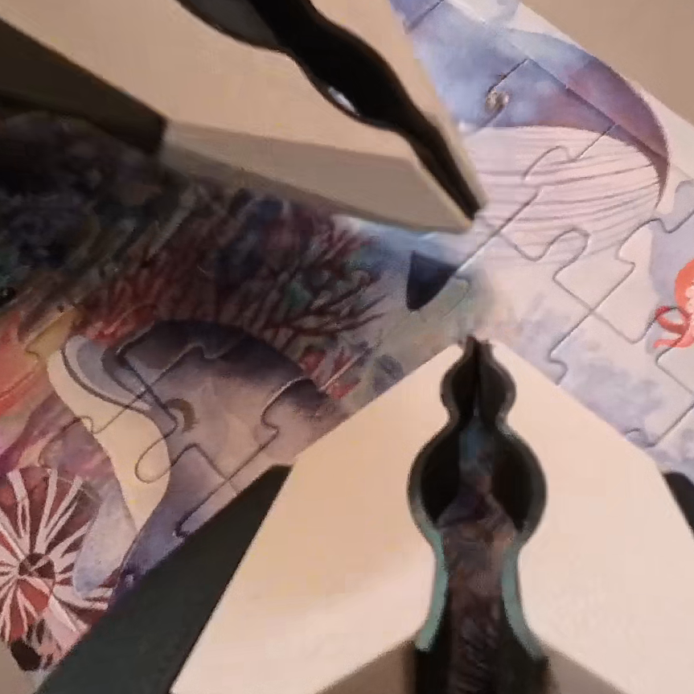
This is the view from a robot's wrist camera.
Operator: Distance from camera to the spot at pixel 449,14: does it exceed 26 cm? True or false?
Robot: False
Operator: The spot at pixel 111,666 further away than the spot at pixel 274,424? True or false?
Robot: False
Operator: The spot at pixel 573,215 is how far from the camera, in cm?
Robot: 16.8
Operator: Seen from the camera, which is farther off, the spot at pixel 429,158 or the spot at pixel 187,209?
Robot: spot at pixel 187,209
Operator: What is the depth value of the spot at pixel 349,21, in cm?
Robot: 12.9
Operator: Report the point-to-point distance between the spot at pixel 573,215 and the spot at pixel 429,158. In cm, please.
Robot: 5.4
